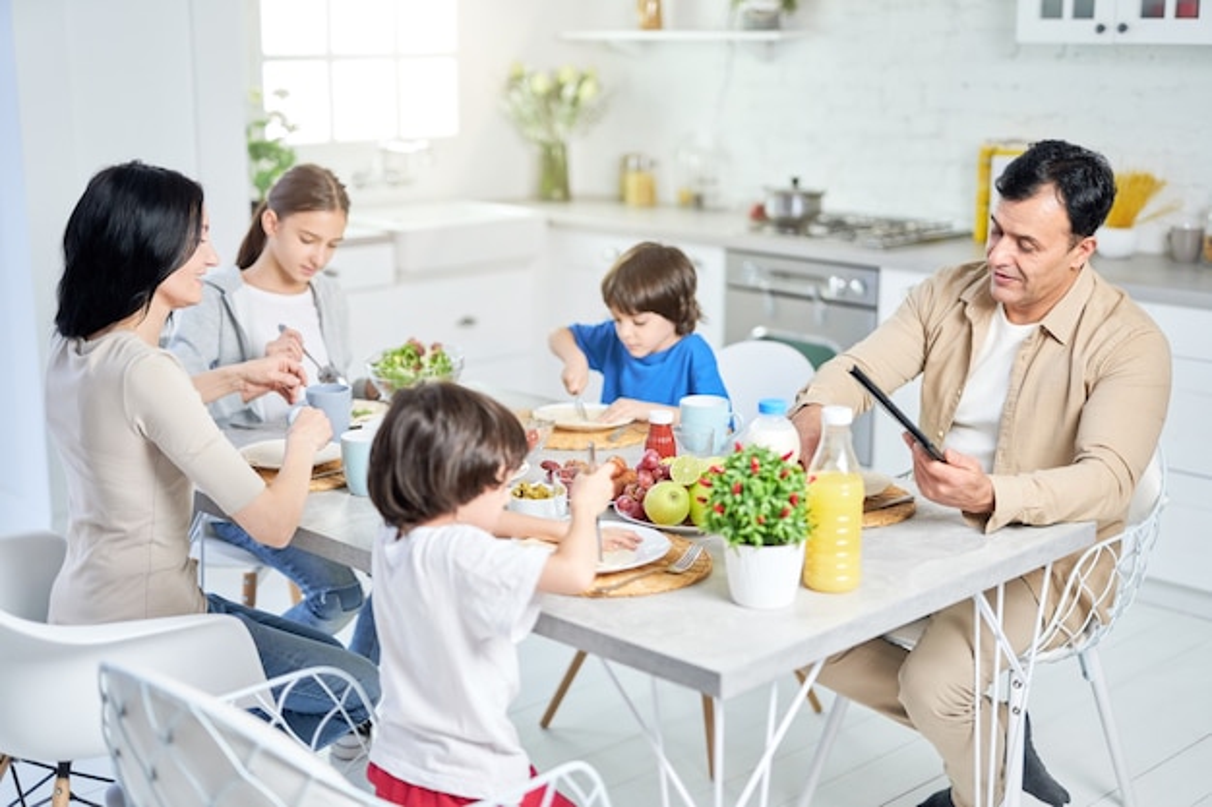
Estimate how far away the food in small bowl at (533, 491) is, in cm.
243.2
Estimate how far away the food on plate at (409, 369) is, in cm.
303.2
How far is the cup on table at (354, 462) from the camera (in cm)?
257.0
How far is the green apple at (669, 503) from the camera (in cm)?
240.8
